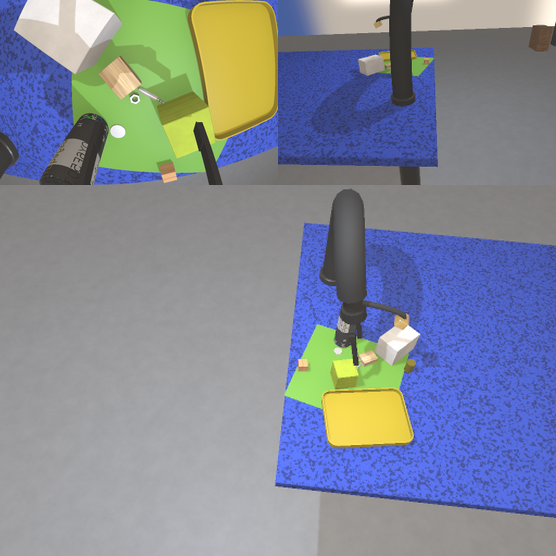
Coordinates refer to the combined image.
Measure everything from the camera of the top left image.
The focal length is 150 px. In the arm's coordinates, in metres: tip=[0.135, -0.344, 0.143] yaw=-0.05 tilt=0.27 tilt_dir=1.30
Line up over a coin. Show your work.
Coin: pixel (117, 131)
Where the gripper would land: (146, 100)
Error right in the picture ≈ -0.045 m
Error up in the picture ≈ -0.050 m
Picture right, in the arm's axes = (cos(yaw), sin(yaw)) = (cos(-0.05), sin(-0.05)) = (0.999, -0.050)
Picture up, in the arm's axes = (-sin(yaw), cos(yaw)) = (0.050, 0.999)
Move = error right × picture right + error up × picture up = -0.045 × (0.999, -0.050) + (-0.050) × (0.050, 0.999) = (-0.047, -0.048) m
Target = tip + move = (0.135, -0.344) + (-0.047, -0.048) = (0.088, -0.392) m
Distance to move = √((-0.047)² + (-0.048)²) = 0.067 m
Lined up already (within 0.02 m)? 0.067 ≥ 0.02, so no
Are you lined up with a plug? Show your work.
Plug: pixel (150, 95)
Where the gripper would land: (146, 100)
Error right in the picture ≈ 0.005 m
Error up in the picture ≈ 0.010 m
Picture right, in the arm's axes = (cos(yaw), sin(yaw)) = (cos(-0.05), sin(-0.05)) = (0.999, -0.050)
Picture up, in the arm's axes = (-sin(yaw), cos(yaw)) = (0.050, 0.999)
Move = error right × picture right + error up × picture up = 0.005 × (0.999, -0.050) + 0.010 × (0.050, 0.999) = (0.005, 0.010) m
Target = tip + move = (0.135, -0.344) + (0.005, 0.010) = (0.140, -0.334) m
Distance to move = √(0.005² + 0.010²) = 0.011 m
Lined up (within 0.02 m)? 0.011 < 0.02, so yes
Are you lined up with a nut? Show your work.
Nut: pixel (134, 101)
Where the gripper would land: (146, 100)
Error right in the picture ≈ -0.016 m
Error up in the picture ≈ 0.000 m
Picture right, in the arm's axes = (cos(yaw), sin(yaw)) = (cos(-0.05), sin(-0.05)) = (0.999, -0.050)
Picture up, in the arm's axes = (-sin(yaw), cos(yaw)) = (0.050, 0.999)
Move = error right × picture right + error up × picture up = -0.016 × (0.999, -0.050) + 0.000 × (0.050, 0.999) = (-0.016, 0.001) m
Target = tip + move = (0.135, -0.344) + (-0.016, 0.001) = (0.119, -0.343) m
Distance to move = √((-0.016)² + 0.001²) = 0.016 m
Lined up (within 0.02 m)? 0.016 < 0.02, so yes
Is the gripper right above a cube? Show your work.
Cube: pixel (184, 121)
Where the gripper would land: (146, 100)
Error right in the picture ≈ 0.041 m
Error up in the picture ≈ -0.004 m
Picture right, in the arm's axes = (cos(yaw), sin(yaw)) = (cos(-0.05), sin(-0.05)) = (0.999, -0.050)
Picture up, in the arm's axes = (-sin(yaw), cos(yaw)) = (0.050, 0.999)
Move = error right × picture right + error up × picture up = 0.041 × (0.999, -0.050) + (-0.004) × (0.050, 0.999) = (0.041, -0.006) m
Target = tip + move = (0.135, -0.344) + (0.041, -0.006) = (0.176, -0.350) m
Distance to move = √(0.041² + (-0.006)²) = 0.041 m
Lined up (within 0.02 m)? 0.041 ≥ 0.02, so no
